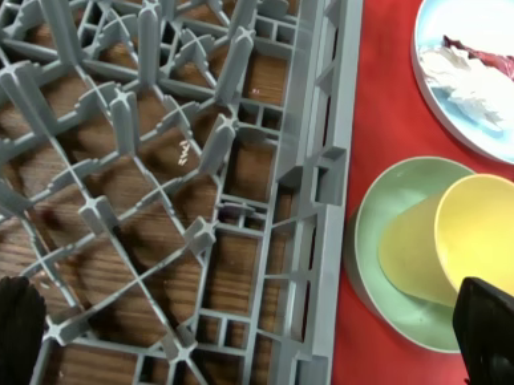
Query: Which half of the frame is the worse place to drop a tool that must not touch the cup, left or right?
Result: right
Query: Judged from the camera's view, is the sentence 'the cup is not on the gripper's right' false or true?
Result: false
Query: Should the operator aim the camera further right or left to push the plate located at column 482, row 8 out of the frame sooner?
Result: left
